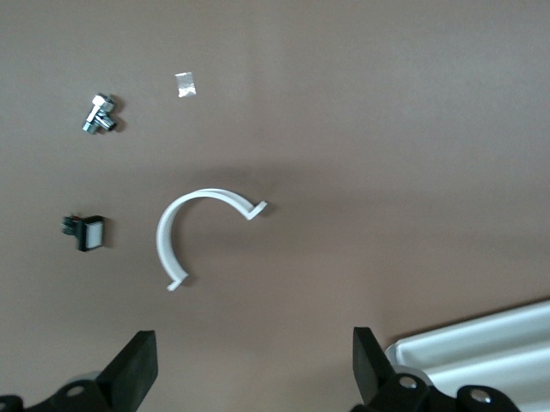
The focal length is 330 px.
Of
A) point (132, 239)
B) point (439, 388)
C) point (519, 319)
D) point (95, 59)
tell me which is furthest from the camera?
point (132, 239)

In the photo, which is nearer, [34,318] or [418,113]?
[418,113]

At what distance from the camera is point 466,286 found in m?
0.44

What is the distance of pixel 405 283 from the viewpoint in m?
0.46

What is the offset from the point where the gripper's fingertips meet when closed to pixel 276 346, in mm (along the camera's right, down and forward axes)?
(8, 150, 351)

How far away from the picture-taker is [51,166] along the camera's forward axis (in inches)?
19.93

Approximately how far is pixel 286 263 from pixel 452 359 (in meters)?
0.25

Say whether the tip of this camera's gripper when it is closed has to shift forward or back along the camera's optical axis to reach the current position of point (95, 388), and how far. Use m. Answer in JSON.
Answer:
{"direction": "back", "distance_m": 0.059}

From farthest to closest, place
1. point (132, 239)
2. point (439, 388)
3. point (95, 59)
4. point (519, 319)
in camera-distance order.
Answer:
point (132, 239)
point (95, 59)
point (519, 319)
point (439, 388)

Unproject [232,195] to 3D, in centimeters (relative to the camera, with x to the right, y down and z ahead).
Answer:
(-6.2, -2.0, 45.9)

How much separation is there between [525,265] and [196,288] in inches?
17.91

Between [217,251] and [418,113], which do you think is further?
[217,251]

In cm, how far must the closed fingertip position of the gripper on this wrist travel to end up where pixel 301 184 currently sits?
30.1

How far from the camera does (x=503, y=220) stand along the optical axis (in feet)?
1.35

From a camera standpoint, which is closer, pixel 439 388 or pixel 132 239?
pixel 439 388

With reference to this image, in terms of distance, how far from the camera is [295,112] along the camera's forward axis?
425 millimetres

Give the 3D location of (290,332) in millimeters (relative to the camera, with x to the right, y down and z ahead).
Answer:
(20, 187, 505)

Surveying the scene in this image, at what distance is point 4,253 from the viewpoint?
563mm

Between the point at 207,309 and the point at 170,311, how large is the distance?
64 millimetres

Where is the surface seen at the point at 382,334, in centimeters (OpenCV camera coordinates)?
(15.2, 18.0, 48.0)

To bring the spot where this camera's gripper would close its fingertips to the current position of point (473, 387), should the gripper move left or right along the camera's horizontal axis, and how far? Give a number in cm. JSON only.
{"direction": "right", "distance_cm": 7.0}

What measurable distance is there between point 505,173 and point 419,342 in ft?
0.81

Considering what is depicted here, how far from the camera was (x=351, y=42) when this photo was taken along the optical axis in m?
0.40

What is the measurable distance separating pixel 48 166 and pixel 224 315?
35.6cm

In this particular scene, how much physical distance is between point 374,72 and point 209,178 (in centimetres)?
25.4

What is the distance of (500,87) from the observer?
0.38m

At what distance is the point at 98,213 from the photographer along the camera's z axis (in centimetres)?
51.2
